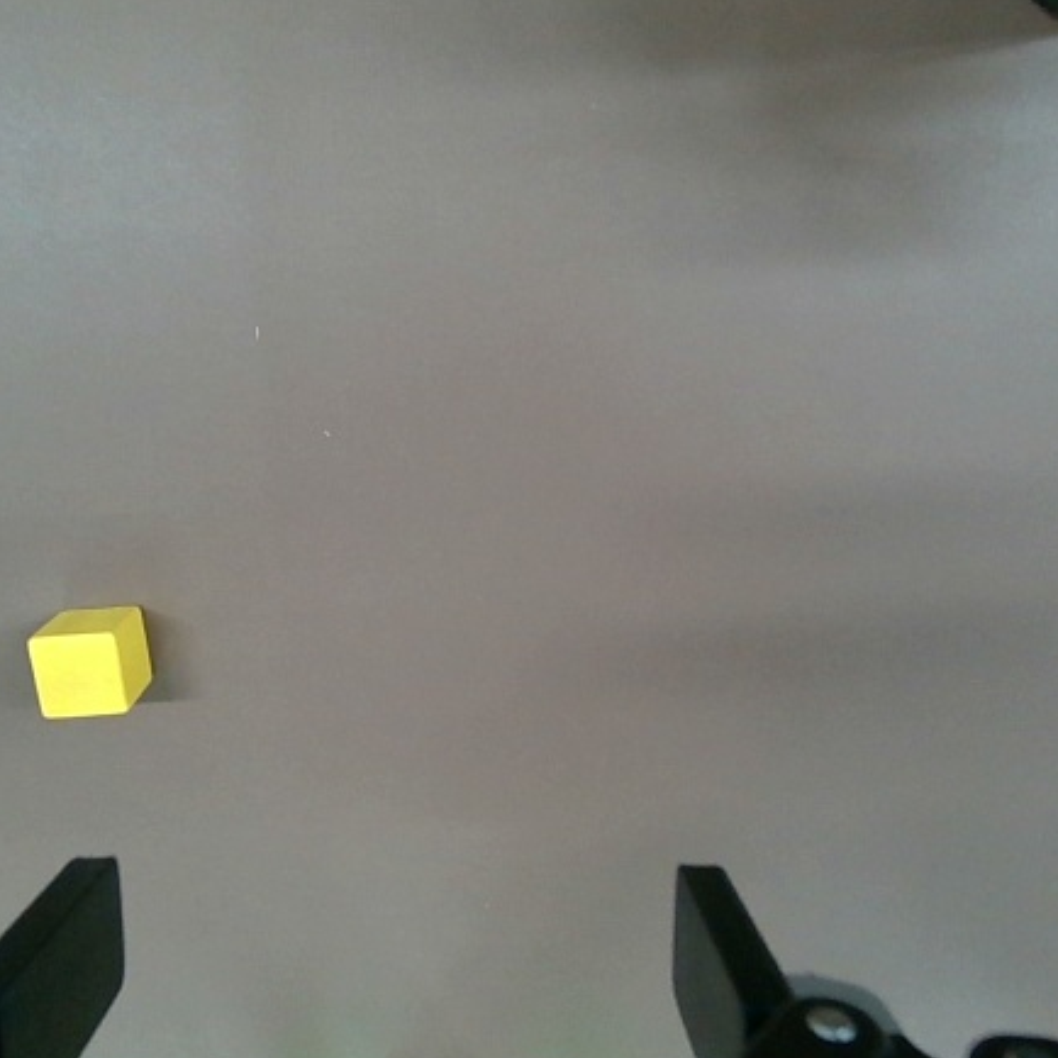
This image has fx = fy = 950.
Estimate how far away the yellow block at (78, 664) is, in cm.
50.3
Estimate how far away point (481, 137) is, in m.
0.501
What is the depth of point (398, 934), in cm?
62.2
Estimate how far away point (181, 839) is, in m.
0.602
